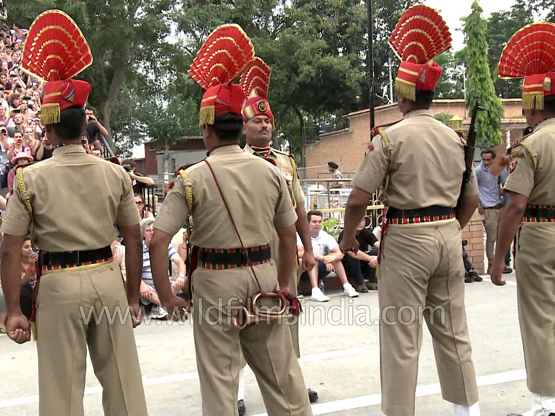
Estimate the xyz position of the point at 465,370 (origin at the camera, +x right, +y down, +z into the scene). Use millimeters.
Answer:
(1131, 978, 3963)

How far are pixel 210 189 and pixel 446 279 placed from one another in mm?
1599

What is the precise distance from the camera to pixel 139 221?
12.2 ft

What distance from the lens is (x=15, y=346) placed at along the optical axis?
6.55 metres

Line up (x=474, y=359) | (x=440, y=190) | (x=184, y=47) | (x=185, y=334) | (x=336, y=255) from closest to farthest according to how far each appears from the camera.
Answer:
(x=440, y=190) < (x=474, y=359) < (x=185, y=334) < (x=336, y=255) < (x=184, y=47)

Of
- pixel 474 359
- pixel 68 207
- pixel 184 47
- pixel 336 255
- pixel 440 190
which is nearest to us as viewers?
pixel 68 207

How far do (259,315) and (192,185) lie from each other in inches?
31.3

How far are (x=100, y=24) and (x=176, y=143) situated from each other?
62.3 ft

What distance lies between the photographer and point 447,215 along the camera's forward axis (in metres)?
4.08

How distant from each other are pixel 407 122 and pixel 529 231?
1.22 meters

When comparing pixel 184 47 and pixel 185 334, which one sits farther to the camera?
pixel 184 47

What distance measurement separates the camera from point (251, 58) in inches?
160

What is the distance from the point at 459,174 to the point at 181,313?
1.94 meters

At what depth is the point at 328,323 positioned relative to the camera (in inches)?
287

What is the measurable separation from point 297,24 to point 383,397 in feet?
99.7

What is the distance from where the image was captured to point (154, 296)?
7570 millimetres

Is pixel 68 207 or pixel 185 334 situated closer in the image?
pixel 68 207

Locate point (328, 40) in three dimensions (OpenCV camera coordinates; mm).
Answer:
(2622, -8692, 33904)

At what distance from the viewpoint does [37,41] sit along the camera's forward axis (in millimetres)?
3518

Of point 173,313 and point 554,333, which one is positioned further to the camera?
point 554,333

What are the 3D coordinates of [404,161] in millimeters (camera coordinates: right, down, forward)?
(768, -281, 3950)

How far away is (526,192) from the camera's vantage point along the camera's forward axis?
435cm

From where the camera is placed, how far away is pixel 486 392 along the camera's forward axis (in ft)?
16.3
